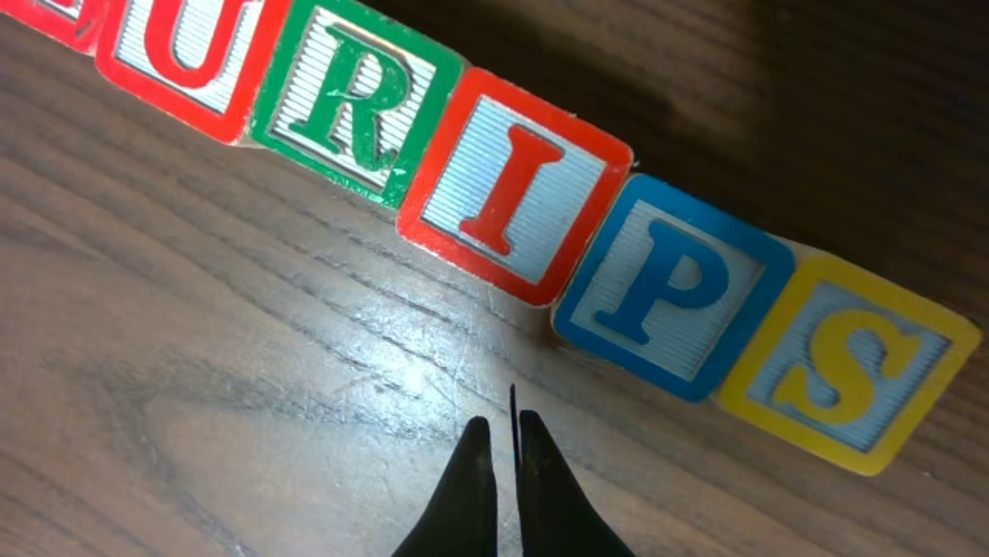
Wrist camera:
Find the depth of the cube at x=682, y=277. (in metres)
0.080 m.
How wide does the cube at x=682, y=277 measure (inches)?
1.1 in.
